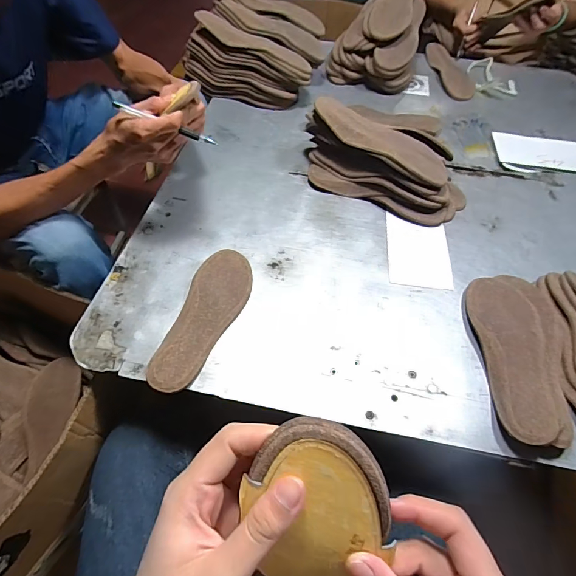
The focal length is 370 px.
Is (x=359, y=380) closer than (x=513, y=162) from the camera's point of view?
Yes

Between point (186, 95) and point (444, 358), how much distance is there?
50.4cm

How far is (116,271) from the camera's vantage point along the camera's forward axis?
22.89 inches

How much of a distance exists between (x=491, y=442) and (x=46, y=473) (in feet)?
1.82

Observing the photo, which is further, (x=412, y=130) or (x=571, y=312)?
(x=412, y=130)

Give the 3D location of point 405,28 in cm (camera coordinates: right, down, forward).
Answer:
(25.9, -57.2, 81.7)

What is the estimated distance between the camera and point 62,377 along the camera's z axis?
2.235ft

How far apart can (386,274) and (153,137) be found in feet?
1.30

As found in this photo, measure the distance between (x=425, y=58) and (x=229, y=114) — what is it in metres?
0.55

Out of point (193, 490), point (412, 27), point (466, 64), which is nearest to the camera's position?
point (193, 490)

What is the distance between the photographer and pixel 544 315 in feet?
1.71

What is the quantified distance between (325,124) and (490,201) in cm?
34.2

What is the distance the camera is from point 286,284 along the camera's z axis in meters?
0.58

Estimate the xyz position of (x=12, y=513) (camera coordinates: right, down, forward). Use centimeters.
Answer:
(-32.3, 26.5, 43.4)

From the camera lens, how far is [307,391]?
49.1 cm

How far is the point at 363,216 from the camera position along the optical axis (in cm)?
66.3

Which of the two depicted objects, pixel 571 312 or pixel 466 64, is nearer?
pixel 571 312

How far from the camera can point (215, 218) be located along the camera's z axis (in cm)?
65.5

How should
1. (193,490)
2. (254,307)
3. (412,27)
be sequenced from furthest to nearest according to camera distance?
(412,27), (254,307), (193,490)

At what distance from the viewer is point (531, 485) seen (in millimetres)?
799

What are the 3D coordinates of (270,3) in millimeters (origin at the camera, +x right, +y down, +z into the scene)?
(-40, -654, 850)

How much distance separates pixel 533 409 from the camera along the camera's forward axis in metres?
0.45

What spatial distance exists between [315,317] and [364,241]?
175mm
